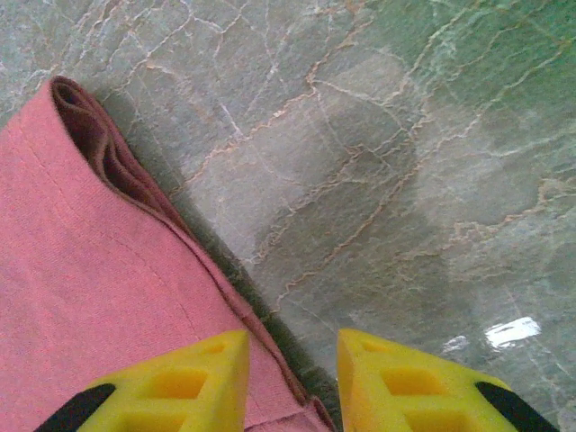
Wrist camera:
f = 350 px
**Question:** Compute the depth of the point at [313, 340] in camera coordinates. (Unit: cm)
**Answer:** 11.2 cm

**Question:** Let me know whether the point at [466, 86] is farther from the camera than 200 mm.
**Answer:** nope

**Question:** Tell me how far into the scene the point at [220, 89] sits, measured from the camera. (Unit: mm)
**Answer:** 102 mm

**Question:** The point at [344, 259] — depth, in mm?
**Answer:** 105 mm

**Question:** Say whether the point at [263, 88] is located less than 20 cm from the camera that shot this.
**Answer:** yep

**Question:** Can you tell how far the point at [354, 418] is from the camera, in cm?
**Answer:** 7.2 cm

